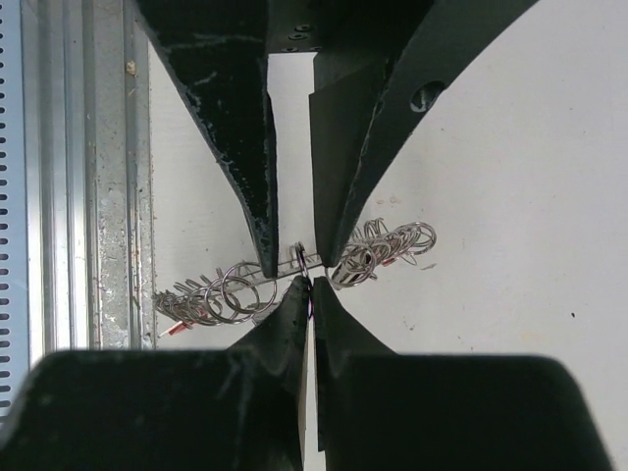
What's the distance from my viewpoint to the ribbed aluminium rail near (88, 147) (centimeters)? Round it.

29 cm.

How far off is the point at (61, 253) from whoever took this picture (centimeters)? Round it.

29 cm.

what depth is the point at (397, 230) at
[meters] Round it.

0.34 m.

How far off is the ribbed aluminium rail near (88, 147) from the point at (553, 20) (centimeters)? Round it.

45 cm.

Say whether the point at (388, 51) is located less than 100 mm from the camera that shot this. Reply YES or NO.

YES.

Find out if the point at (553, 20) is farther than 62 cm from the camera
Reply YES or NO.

NO.

